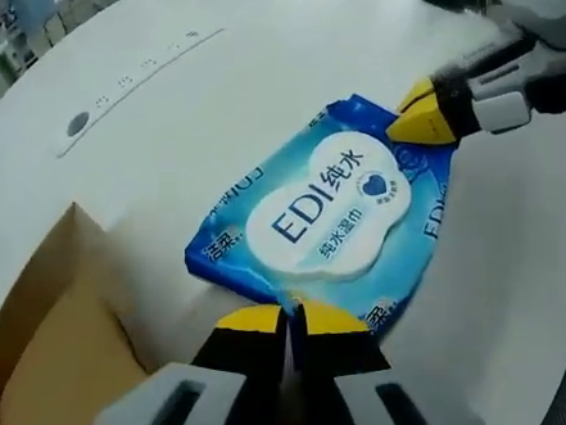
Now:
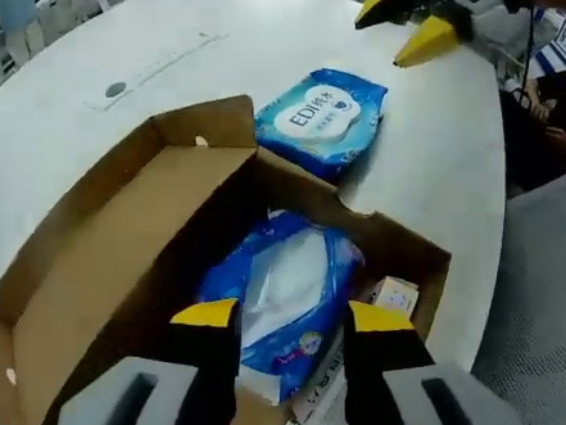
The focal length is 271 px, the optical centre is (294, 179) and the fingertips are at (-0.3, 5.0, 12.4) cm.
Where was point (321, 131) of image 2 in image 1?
[329, 259]
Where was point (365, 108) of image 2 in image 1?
[418, 190]
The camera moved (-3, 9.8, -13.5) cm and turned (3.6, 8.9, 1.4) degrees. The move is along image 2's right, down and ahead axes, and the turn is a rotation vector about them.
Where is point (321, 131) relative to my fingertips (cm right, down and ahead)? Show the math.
In image 1: (329, 259)
Lens distortion: small
Without the rotation = (329, 259) rotated by (-3.6, -8.9, -1.4) degrees = (289, 277)
Parallax in y = 277 − 131 = 146 px
Pixels from centre = 277 − 179 = 98 px
Depth = (focal length × move down − pixels from centre × move ahead) / parallax = (271 × 9.8 − 98 × (-13.5)) / 146 = (2655.8 − (-1323)) / 146 = 3978.8 / 146 = 27.3 cm
Right of the camera = (x − centre x) × depth / focal length = (321 − 294) × 27.3 / 271 = 2.7 cm
Down from the camera = (y − centre y) × depth / focal length = (131 − 179) × 27.3 / 271 = -4.8 cm
From the fingertips = (right, down, depth) − fingertips = (2.7, -4.8, 27.3) − (-0.3, 5.0, 12.4) = (3.0, -9.8, 14.9) cm
Between the fingers? no
